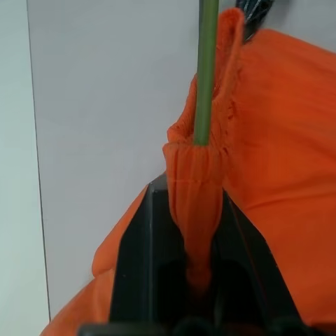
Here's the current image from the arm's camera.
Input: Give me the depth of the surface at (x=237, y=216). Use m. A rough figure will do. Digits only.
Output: 0.07
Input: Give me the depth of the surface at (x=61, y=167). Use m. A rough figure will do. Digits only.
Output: 0.30
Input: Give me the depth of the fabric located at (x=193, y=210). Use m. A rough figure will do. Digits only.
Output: 0.06
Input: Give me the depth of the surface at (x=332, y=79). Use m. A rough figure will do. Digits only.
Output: 0.20
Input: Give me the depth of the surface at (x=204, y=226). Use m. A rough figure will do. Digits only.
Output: 0.06
